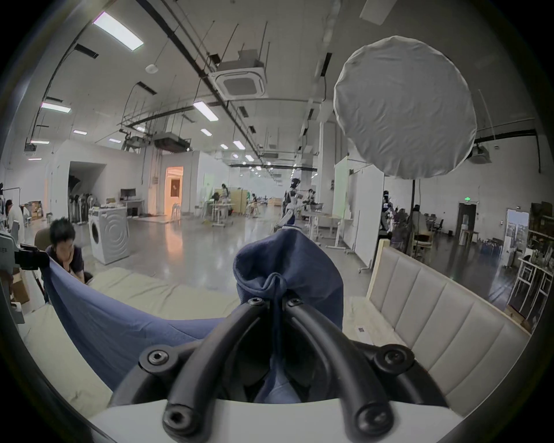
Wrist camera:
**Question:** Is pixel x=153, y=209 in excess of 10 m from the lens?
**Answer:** No.

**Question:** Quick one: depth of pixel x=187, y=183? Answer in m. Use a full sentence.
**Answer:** As far as I can tell, pixel x=187, y=183 is 6.17 m from the camera.

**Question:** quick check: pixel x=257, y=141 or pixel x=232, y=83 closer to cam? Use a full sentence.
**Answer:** In the depth comparison of pixel x=257, y=141 and pixel x=232, y=83, the closer one is pixel x=232, y=83.

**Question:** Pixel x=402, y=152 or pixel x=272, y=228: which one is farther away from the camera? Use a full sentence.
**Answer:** Of pixel x=402, y=152 and pixel x=272, y=228, the one with the larger depth is pixel x=272, y=228.

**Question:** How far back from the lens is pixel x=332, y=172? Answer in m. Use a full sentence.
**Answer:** As far as I can tell, pixel x=332, y=172 is 5.37 m from the camera.

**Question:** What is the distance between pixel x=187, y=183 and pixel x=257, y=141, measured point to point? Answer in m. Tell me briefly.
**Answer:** Going straight from pixel x=187, y=183 to pixel x=257, y=141 covers 3.89 m.

